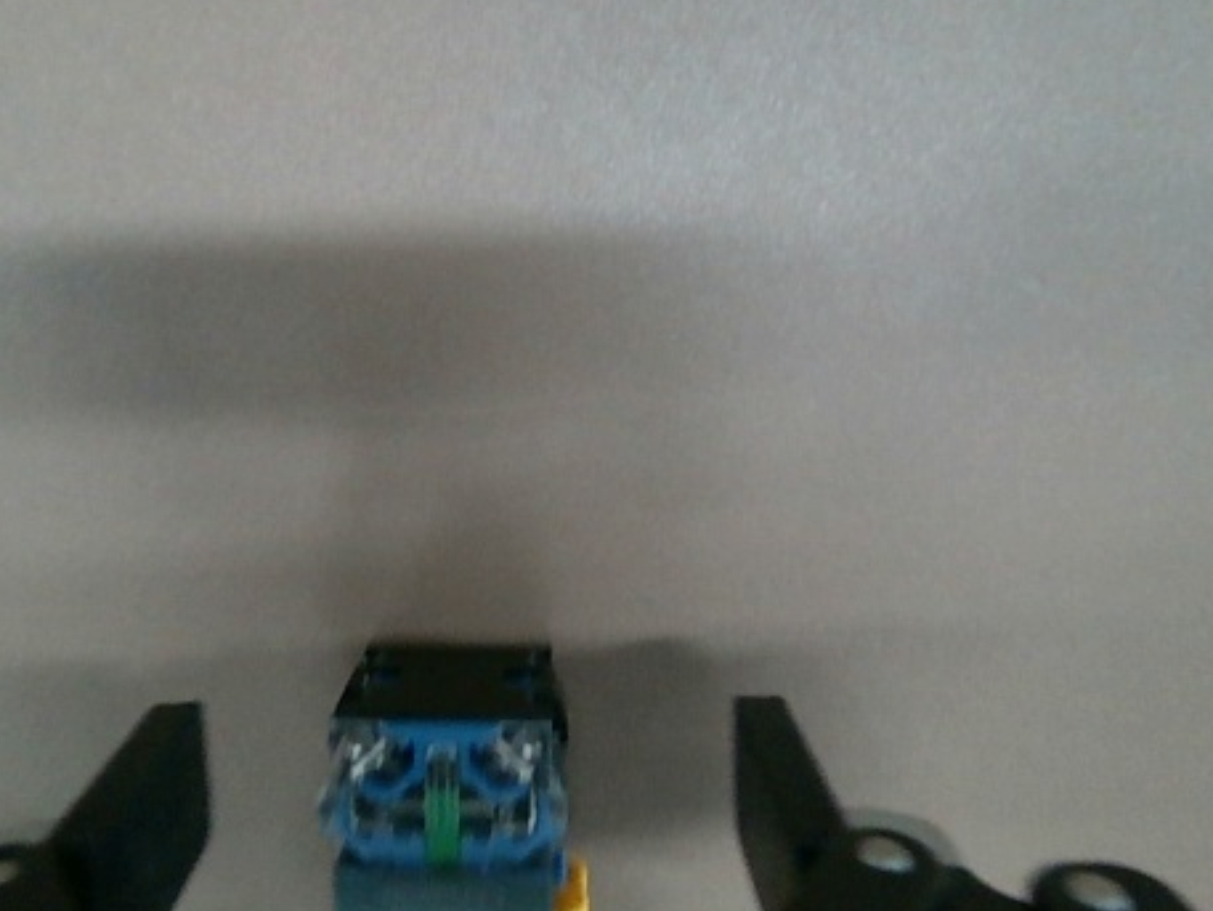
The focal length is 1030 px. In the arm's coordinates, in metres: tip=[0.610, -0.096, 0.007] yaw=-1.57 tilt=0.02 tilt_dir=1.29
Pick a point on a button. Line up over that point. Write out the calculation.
Button: pixel (444, 806)
Going straight down, the gripper lands at: (469, 728)
Gap right in the picture ~ -0.002 m
Gap up in the picture ~ -0.001 m
Picture right, in the arm's axes = (cos(yaw), sin(yaw)) = (cos(-1.57), sin(-1.57)) = (0.001, -1.000)
Picture up, in the arm's axes = (-sin(yaw), cos(yaw)) = (1.000, 0.001)
Move = gap right * picture right + gap up * picture up = -0.002 * (0.001, -1.000) + (-0.001) * (1.000, 0.001) = (-0.001, 0.002) m
New position = tip + move = (0.610, -0.096) + (-0.001, 0.002) = (0.609, -0.094) m
Length of the move = sqrt((-0.001)**2 + 0.002**2) = 0.002 m
Lined up before moving (within 0.02 m)? 0.002 < 0.02, so yes
